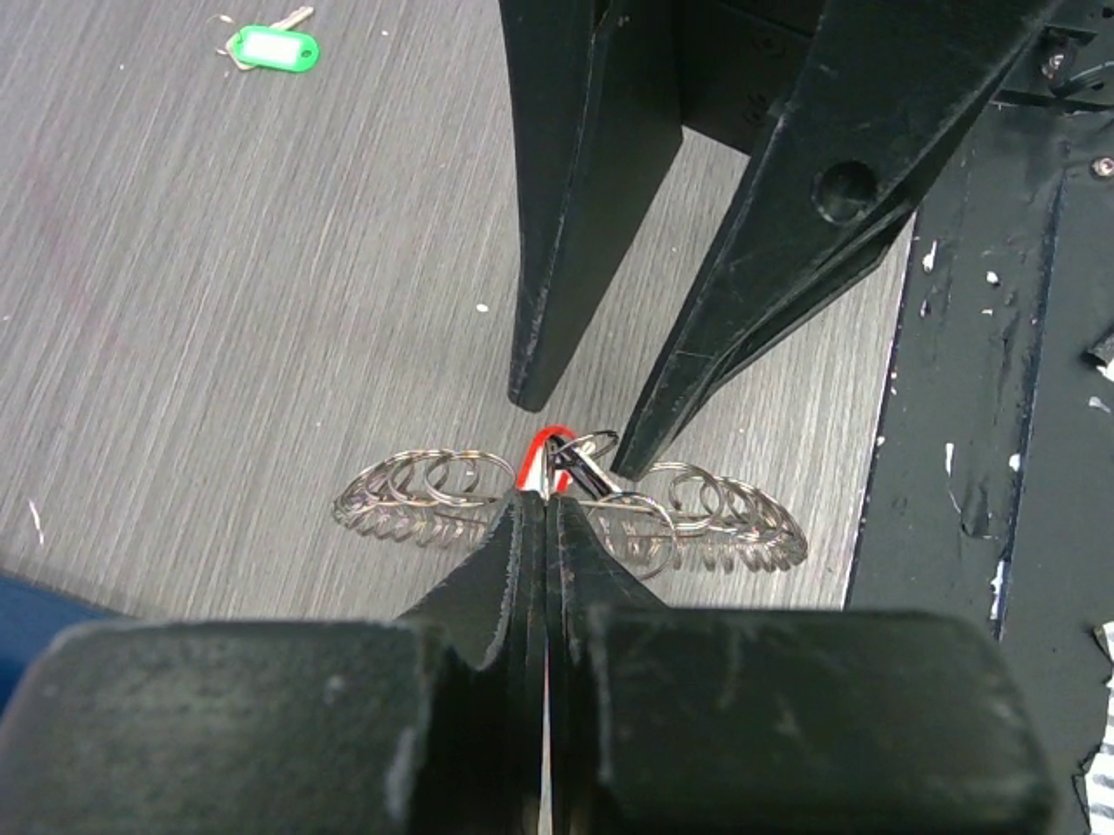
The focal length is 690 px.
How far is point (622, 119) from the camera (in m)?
0.122
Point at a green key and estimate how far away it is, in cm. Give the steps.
Pixel: (256, 44)
Edge pixels: (234, 41), (318, 56)
Size in the image = sqrt((318 - 234)^2 + (56 - 41)^2) = 85 px
True size: about 4.9 cm
Depth = focal length * true size / size in the image = 690 * 4.9 / 85 = 39.8 cm
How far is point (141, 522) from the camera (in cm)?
32.1
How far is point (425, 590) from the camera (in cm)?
30.2
